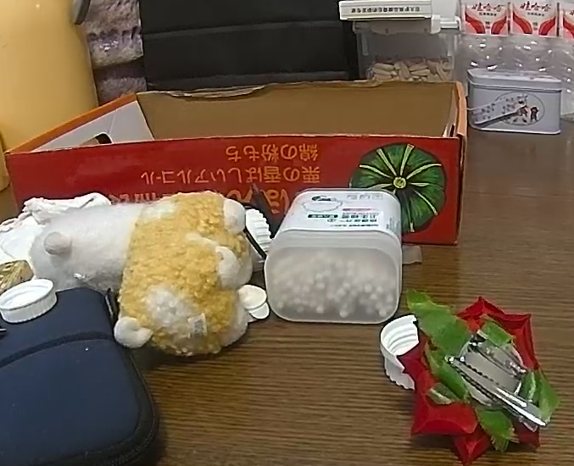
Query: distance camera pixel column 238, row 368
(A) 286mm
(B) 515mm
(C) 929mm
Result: (A) 286mm
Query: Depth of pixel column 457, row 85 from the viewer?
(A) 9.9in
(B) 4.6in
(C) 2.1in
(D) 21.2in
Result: (D) 21.2in
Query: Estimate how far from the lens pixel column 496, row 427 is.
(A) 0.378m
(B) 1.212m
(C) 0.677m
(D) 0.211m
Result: (D) 0.211m
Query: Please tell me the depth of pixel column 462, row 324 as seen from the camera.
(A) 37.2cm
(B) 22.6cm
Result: (B) 22.6cm
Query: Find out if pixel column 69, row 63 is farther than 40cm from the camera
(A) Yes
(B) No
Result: (A) Yes
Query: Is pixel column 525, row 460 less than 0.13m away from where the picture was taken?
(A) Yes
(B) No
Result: (B) No
